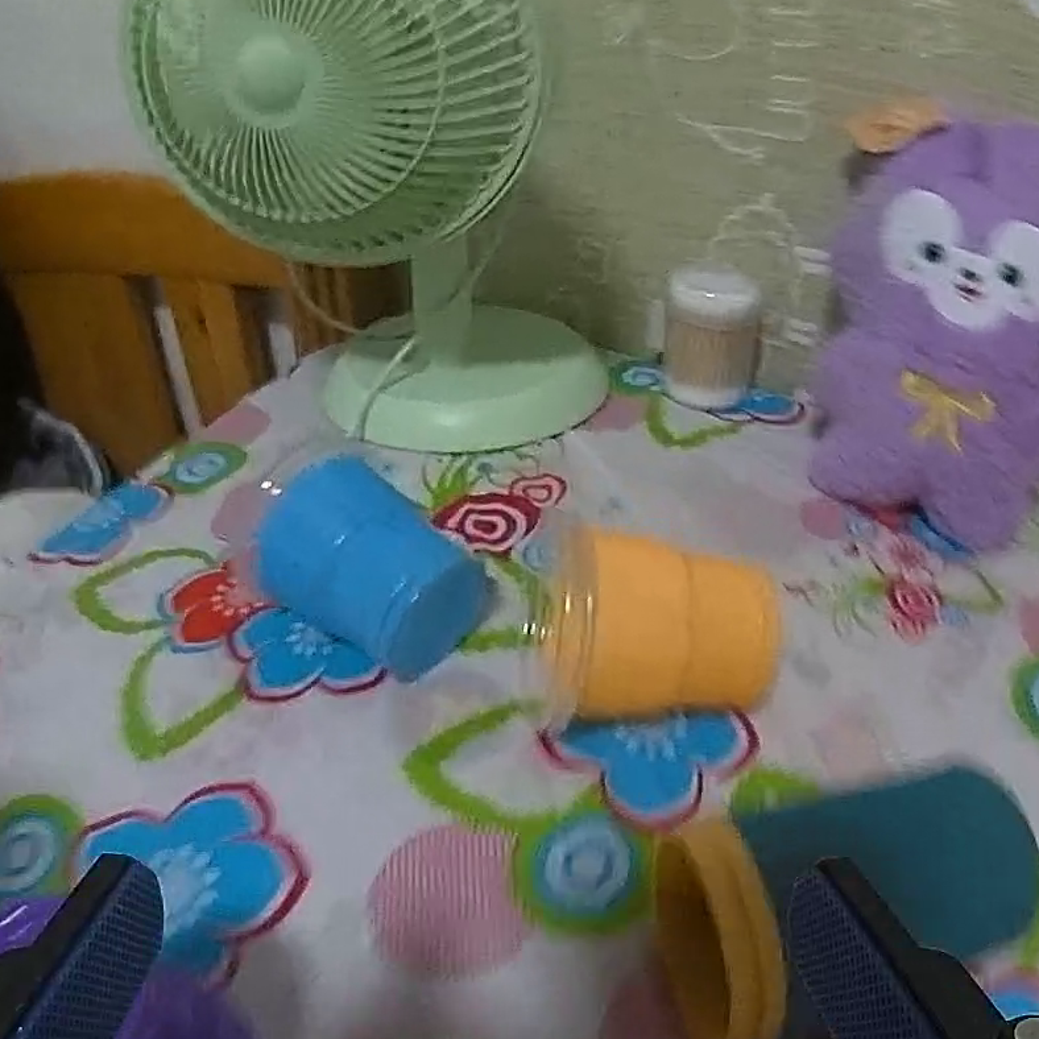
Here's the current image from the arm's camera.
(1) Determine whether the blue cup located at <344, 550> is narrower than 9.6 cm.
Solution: yes
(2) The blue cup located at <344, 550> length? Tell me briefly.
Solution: That's around 8.9 cm.
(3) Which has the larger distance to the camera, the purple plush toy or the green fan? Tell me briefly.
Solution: The farther one is the purple plush toy.
